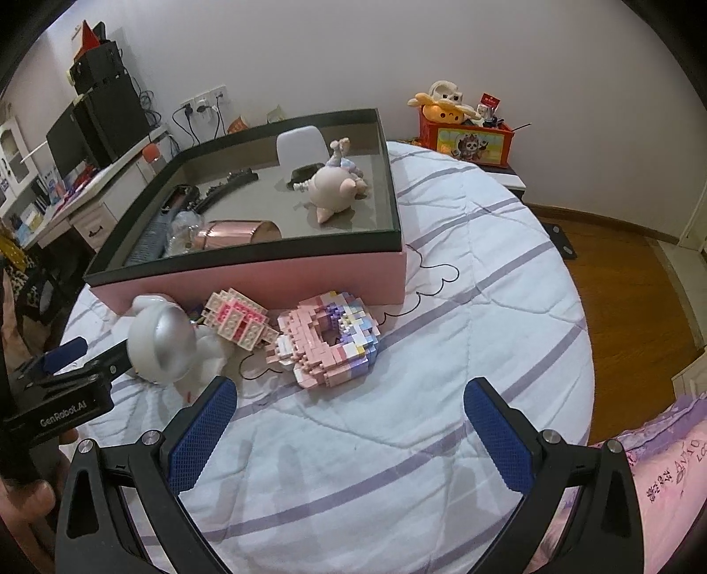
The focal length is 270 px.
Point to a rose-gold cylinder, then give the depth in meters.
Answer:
(239, 232), 0.163 meters

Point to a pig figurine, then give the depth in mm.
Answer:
(332, 188), 201 mm

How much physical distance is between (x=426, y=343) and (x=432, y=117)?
0.86 meters

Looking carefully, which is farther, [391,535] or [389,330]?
[389,330]

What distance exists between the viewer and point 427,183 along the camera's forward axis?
24.2cm

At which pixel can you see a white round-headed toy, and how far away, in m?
(161, 345), 0.111 m

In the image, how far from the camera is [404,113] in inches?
35.20

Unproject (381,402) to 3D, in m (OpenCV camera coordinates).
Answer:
(0.018, 0.053, 0.139)

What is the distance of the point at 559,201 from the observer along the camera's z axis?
3.619ft

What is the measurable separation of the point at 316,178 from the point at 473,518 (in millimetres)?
253

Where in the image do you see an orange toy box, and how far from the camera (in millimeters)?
(469, 137), 742 millimeters

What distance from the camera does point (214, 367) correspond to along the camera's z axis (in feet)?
0.47

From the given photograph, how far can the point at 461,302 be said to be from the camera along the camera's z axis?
6.52 inches

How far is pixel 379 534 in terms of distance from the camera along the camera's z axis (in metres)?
0.10

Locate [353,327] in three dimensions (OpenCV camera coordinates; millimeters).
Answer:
(3, 13, 145)

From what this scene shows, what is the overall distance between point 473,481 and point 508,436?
6.0 cm

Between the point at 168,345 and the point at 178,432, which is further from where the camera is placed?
the point at 168,345

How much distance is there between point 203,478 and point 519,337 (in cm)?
21.2

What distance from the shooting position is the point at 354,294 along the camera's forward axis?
16.6 centimetres

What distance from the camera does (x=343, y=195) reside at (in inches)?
8.00
